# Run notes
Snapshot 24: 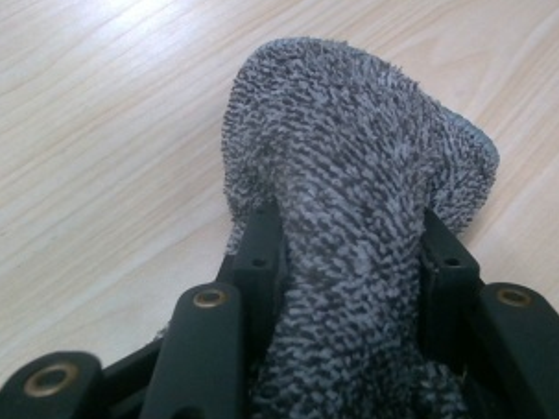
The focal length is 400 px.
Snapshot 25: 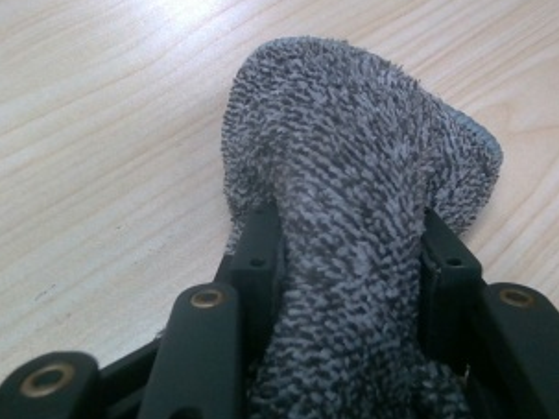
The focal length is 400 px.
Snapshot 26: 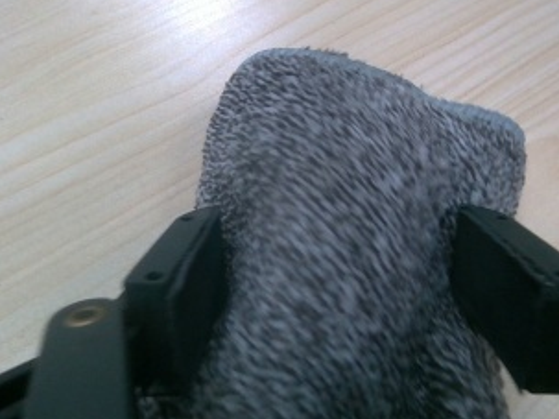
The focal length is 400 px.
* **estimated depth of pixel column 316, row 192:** 8.5 cm.
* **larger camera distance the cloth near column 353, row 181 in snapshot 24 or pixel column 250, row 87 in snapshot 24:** Pixel column 250, row 87 in snapshot 24.
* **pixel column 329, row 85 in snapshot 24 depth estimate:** 8.6 cm.
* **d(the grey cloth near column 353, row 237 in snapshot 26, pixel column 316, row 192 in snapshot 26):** 1.2 cm.
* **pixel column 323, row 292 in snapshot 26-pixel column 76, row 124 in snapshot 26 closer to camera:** Pixel column 323, row 292 in snapshot 26.
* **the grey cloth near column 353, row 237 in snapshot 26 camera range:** 8.1 cm.
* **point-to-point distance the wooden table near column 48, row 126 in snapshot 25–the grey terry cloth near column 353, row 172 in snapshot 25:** 12.6 cm.
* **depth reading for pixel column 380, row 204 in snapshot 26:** 8.3 cm.
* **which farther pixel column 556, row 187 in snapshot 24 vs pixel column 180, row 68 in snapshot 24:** Pixel column 180, row 68 in snapshot 24.
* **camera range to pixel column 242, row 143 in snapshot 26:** 9.8 cm.
